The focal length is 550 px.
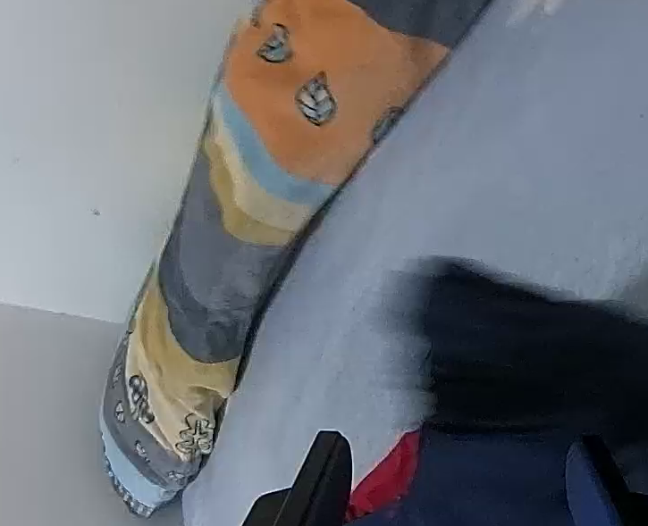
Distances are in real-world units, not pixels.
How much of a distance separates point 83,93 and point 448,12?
32.13 inches

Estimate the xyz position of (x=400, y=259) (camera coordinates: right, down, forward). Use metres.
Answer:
(0.056, -0.003, 0.400)

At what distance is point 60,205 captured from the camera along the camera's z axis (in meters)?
1.114

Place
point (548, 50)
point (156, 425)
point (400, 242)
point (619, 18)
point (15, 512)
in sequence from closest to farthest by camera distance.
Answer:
point (619, 18), point (548, 50), point (400, 242), point (156, 425), point (15, 512)

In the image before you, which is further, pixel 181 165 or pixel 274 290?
pixel 181 165

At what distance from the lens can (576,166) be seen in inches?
9.95

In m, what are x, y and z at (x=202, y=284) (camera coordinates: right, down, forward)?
(-0.136, 0.022, 0.602)

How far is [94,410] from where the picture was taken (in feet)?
3.927

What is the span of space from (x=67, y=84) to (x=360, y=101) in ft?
2.473

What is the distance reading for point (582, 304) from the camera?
0.756 feet

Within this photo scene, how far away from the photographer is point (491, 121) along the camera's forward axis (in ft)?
1.091

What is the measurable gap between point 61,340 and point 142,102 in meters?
0.655

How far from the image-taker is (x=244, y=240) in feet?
1.787

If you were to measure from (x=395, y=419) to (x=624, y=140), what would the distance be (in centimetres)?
23.3

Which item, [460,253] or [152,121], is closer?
[460,253]

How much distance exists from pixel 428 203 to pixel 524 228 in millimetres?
107

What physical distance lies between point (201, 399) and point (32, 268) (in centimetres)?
73.6

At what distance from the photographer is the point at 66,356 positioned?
4.147 feet

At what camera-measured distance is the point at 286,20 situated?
1.441 ft

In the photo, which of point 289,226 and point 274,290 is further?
point 274,290

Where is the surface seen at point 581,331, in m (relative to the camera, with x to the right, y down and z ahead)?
(0.115, 0.030, 0.226)

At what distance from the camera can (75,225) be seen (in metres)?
1.156

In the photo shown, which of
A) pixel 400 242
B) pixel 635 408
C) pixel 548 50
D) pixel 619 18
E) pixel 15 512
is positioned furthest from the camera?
pixel 15 512
